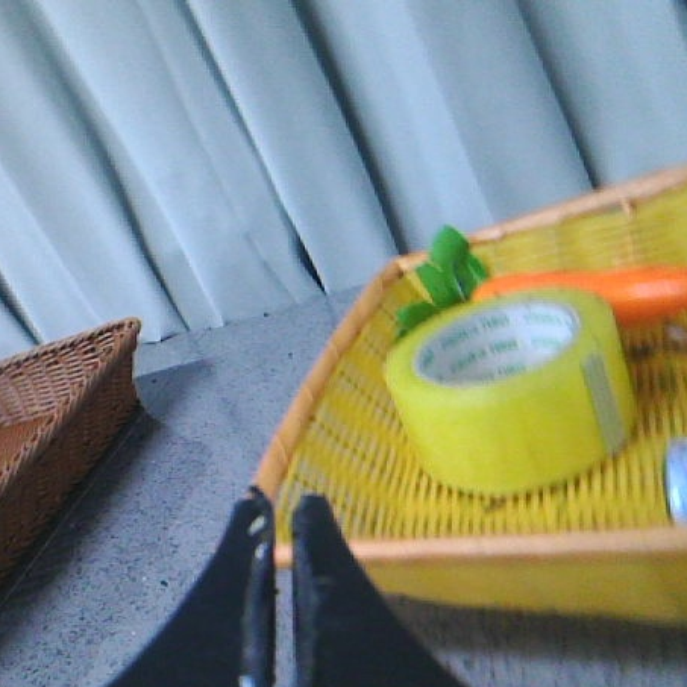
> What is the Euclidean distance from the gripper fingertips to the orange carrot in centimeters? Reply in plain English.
The Euclidean distance from the gripper fingertips to the orange carrot is 31.7 centimetres.
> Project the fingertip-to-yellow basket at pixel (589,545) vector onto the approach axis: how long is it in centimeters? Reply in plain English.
The fingertips would draw level with the yellow basket after a forward move of 8.1 centimetres.
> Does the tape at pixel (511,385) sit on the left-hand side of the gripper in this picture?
no
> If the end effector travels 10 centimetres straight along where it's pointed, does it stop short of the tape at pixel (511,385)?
yes
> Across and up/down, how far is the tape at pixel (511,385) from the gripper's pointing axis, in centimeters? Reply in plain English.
The in-plane displacement from the gripper axis to the tape at pixel (511,385) amounts to 10.8 centimetres right and 5.9 centimetres down.
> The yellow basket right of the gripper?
yes
